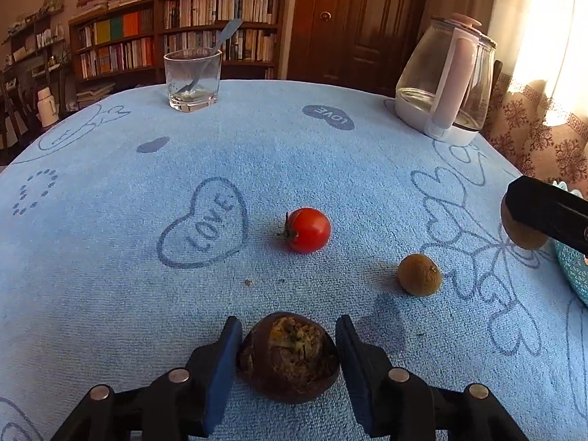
If the camera image is displayed rotated a half-turn, which side, right or left, would the dark brown fruit at (287, 358) be on relative to the bookshelf at (135, 50)? -> left
If the photo were rotated 180 degrees, which side of the red tomato at (307, 230) would the bookshelf at (135, 50) be on, right or left? -> right
Would `dist(the spoon at (232, 26)) > dist(the bookshelf at (135, 50))` evaluate to true, with dist measured from the camera? -> no
If paint floods the photo upward from the bottom, does the spoon at (232, 26) stay clear of it longer than the dark brown fruit at (287, 358)? -> yes
